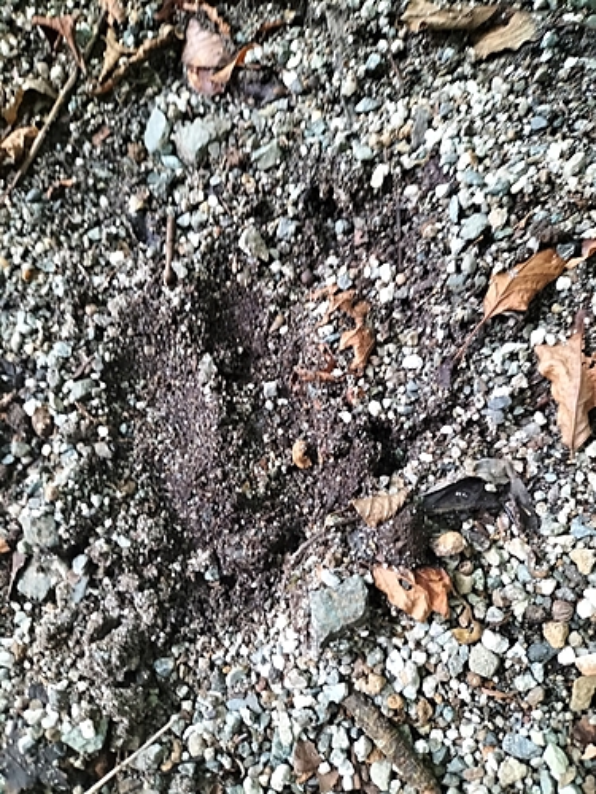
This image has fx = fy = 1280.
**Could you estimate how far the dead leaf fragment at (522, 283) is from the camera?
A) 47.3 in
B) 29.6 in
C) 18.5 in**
C

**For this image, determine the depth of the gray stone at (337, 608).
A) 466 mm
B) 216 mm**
A

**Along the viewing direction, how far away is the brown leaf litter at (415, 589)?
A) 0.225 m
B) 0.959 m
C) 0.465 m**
C

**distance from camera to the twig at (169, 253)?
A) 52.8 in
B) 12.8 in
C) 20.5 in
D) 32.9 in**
C

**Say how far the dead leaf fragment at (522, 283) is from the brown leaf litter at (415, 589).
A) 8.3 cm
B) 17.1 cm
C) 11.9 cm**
C

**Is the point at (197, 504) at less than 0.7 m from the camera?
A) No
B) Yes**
B

